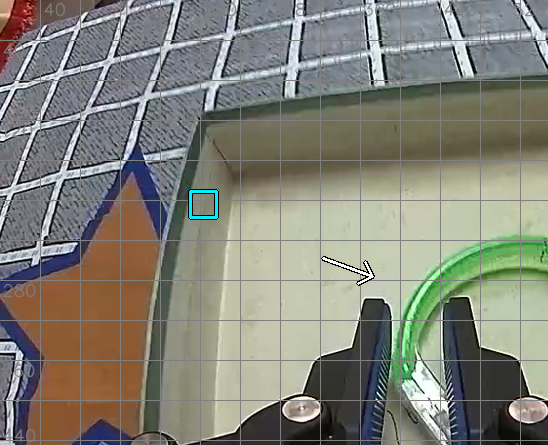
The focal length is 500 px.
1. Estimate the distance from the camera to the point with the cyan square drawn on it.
approx. 16.9 centimeters
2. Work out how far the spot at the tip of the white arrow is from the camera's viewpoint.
approx. 15.8 centimeters
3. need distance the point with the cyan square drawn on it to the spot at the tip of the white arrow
approx. 6.1 centimeters
